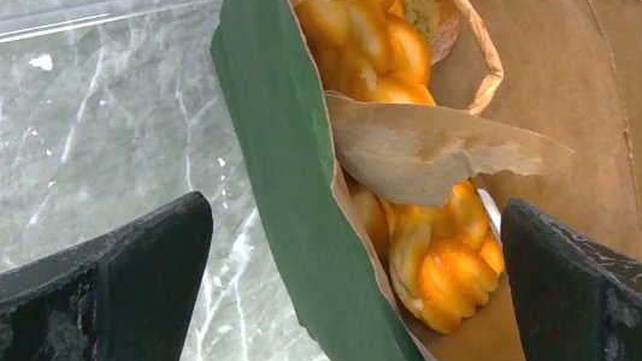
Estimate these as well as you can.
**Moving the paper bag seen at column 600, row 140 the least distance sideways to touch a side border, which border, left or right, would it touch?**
Right.

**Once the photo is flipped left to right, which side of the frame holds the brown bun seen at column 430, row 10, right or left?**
Left.

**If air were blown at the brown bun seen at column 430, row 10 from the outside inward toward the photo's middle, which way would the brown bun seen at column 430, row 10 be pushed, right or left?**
Left.

